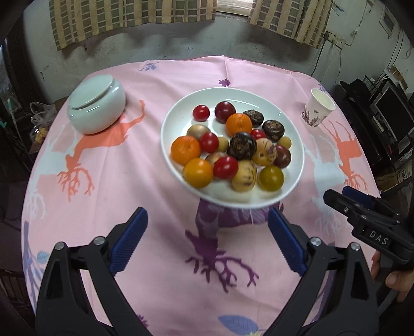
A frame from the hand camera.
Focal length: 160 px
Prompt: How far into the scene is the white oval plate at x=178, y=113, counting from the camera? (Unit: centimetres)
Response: The white oval plate at x=178, y=113 sits about 28.0 cm away.

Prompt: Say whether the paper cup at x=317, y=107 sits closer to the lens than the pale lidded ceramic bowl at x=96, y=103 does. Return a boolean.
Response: False

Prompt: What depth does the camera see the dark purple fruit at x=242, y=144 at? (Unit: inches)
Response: Somewhere near 8.3 in.

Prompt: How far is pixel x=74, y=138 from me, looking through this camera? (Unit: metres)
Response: That's 0.260 m.

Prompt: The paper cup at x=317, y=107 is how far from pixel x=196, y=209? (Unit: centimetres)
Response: About 32.6 cm, straight-line.

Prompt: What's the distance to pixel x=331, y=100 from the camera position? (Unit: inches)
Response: 10.8 in or so.

